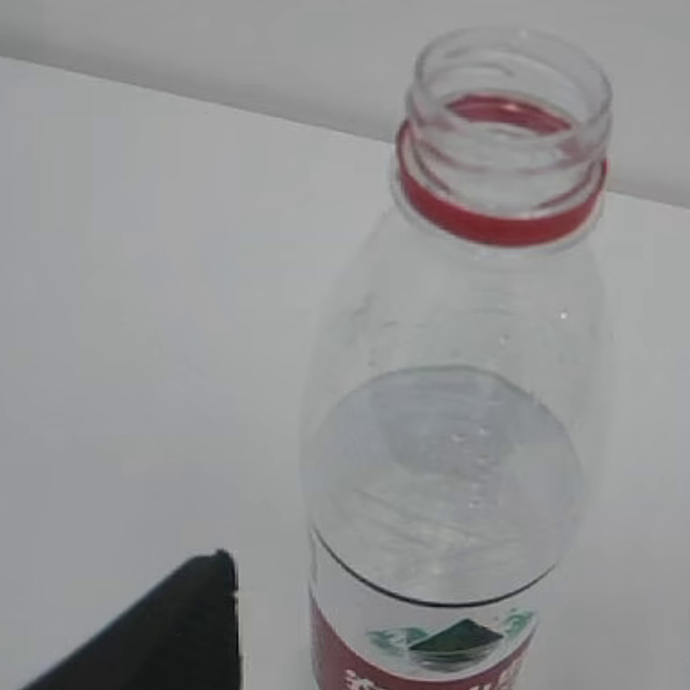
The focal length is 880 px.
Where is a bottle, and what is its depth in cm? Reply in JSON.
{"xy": [452, 416], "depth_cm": 16.2}
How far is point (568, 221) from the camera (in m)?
0.139
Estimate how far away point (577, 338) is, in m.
0.414
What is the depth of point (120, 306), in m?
0.395
